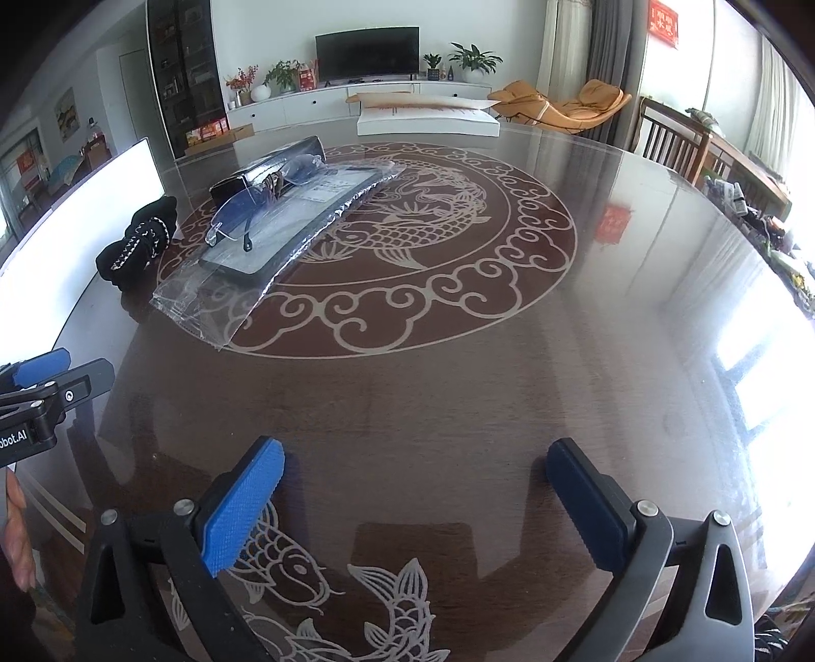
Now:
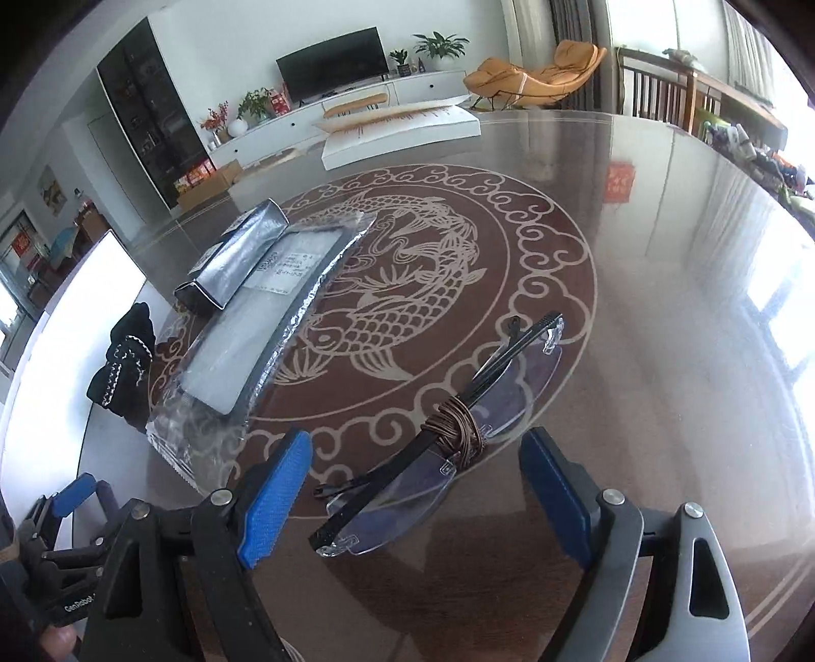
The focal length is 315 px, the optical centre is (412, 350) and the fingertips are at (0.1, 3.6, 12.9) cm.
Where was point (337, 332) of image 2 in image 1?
[364, 234]
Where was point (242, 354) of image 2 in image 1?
[275, 235]
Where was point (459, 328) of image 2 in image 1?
[466, 246]
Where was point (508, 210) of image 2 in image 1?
[513, 188]
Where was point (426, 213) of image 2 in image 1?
[446, 176]
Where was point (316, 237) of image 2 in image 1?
[350, 172]
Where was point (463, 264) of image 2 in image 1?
[472, 211]
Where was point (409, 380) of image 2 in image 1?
[423, 269]
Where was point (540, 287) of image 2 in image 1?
[532, 236]
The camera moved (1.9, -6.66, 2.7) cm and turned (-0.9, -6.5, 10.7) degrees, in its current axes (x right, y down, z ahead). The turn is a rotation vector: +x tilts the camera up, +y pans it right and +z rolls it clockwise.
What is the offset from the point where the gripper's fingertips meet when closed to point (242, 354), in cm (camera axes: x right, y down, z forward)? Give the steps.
Same point in image 1: (275, 235)
Lens distortion: too large to triangulate
Depth by eye ≈ 17.0 cm
Right of the camera ≈ -10.3 cm
Down from the camera ≈ 0.2 cm
Offset = (right, down, depth) - fingertips = (-10.3, 0.2, 17.0) - (0.1, 3.6, 12.9) = (-10.4, -3.4, 4.1) cm
Is that point where the fingertips would close? no
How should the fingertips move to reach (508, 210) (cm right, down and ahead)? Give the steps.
Same point in image 1: (513, 188)
Lens distortion: too large to triangulate
Depth by eye ≈ 21.7 cm
Right of the camera ≈ 7.4 cm
Down from the camera ≈ -10.8 cm
Offset = (right, down, depth) - fingertips = (7.4, -10.8, 21.7) - (0.1, 3.6, 12.9) = (7.3, -14.4, 8.8) cm
Is that point where the fingertips would close? no
